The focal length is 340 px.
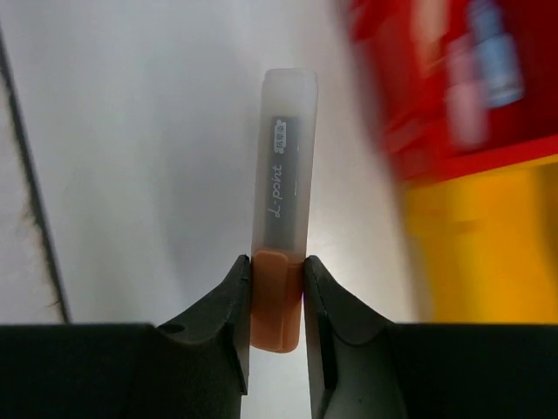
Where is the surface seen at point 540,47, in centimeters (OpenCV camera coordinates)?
(17.0, -11.1, 22.6)

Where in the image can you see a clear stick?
(283, 157)

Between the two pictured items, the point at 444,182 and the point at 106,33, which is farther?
the point at 106,33

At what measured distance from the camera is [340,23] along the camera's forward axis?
254mm

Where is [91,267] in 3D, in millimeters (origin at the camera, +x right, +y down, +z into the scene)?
(-139, 38, 243)

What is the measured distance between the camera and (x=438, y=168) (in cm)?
17.6

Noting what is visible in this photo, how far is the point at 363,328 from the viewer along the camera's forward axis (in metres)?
0.074

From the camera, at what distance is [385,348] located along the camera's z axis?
42 millimetres

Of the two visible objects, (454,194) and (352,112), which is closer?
(454,194)

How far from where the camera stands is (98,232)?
24.4 cm

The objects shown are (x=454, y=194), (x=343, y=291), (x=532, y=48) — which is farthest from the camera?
(x=532, y=48)

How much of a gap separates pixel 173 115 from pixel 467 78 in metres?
0.211

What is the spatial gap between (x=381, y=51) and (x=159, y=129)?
0.539 feet

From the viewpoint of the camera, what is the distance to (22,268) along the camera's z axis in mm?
237

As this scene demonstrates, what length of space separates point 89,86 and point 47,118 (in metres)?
0.037

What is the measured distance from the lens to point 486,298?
18.0 cm

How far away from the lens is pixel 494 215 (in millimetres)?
256

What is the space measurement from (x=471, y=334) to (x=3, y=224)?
29.6 centimetres
